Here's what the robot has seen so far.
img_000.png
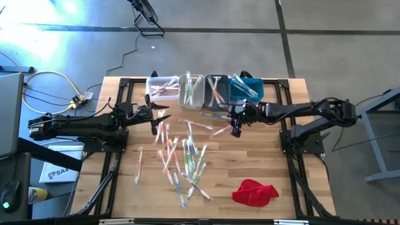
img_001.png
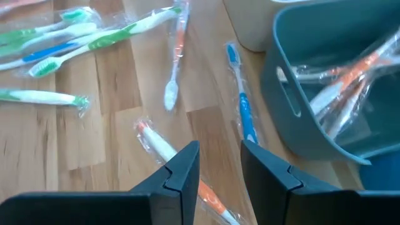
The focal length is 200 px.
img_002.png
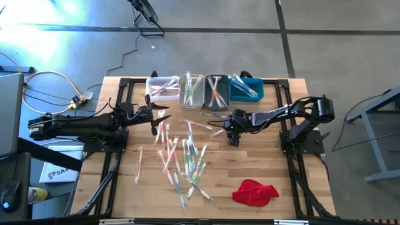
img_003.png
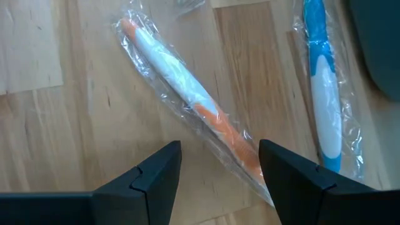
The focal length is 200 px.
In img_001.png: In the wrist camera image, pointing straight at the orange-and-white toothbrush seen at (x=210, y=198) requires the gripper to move down.
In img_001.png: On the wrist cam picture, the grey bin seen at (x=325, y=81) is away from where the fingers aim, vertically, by 1 centimetre up.
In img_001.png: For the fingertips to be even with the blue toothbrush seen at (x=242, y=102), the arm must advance 12 centimetres.
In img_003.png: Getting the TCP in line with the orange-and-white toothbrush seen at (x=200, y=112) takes 1 centimetre left and 2 centimetres up.
